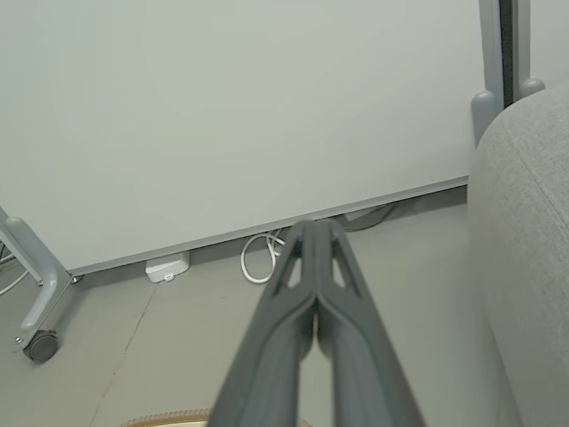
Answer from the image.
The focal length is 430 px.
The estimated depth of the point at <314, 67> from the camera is sixty-seven centimetres.
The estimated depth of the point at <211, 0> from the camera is sixty-three centimetres.
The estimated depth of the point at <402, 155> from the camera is seventy-six centimetres.
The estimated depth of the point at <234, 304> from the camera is eighty-three centimetres.
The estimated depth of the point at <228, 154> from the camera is seventy-eight centimetres.
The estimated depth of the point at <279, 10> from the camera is sixty-three centimetres.
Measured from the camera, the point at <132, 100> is seventy-three centimetres away.
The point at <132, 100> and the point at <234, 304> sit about forty-one centimetres from each other.
